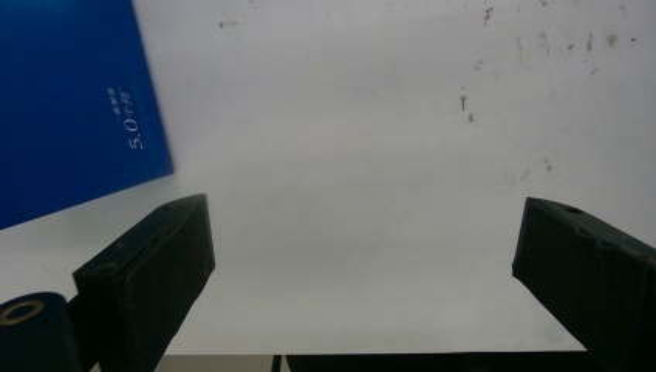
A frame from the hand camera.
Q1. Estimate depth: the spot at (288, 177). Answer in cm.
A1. 21 centimetres

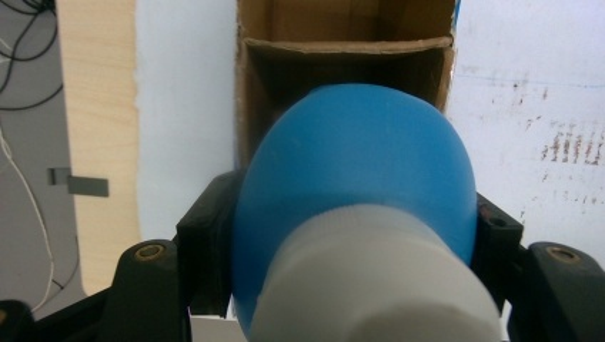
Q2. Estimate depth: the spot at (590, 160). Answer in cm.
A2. 32 centimetres

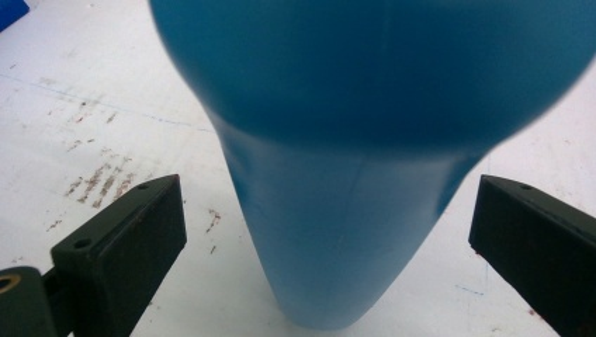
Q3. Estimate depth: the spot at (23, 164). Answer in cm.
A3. 21 centimetres

